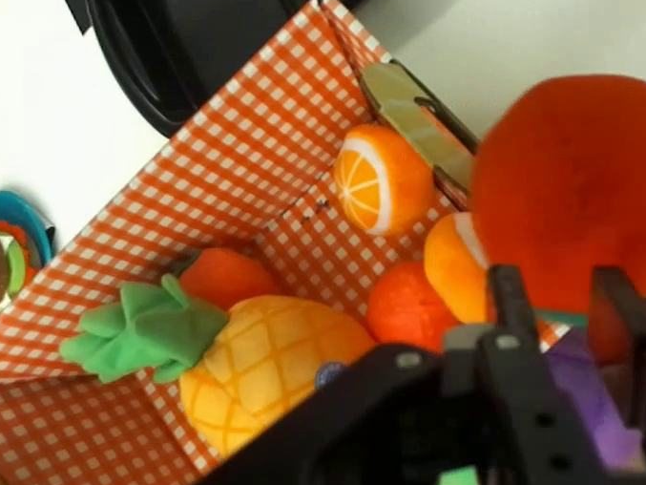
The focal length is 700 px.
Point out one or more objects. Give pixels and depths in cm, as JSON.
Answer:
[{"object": "box", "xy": [248, 146], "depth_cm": 35.2}, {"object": "plush pineapple", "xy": [268, 365], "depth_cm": 31.0}, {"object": "red-orange plush ball", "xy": [601, 175], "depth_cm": 16.9}]

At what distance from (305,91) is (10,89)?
35.5cm

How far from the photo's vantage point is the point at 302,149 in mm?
375

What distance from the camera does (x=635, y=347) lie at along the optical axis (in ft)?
0.422

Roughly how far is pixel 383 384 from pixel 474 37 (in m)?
0.286

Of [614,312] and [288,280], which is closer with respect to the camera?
[614,312]

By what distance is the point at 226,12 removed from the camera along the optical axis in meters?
0.453

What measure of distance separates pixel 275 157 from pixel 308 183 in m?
0.044

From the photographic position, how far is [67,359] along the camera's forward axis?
1.186 ft

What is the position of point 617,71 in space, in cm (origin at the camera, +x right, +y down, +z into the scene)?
(14.1, -8.2, 31.9)

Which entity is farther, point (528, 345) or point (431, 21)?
point (431, 21)

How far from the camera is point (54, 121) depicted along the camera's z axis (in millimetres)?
571

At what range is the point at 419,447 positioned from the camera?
120 millimetres

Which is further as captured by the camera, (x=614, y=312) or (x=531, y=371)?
(x=614, y=312)

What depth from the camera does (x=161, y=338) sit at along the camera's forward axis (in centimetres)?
31.1

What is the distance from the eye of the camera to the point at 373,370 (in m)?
0.118

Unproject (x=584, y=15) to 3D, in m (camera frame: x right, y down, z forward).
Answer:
(0.126, -0.110, 0.323)

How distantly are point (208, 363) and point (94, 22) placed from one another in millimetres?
273
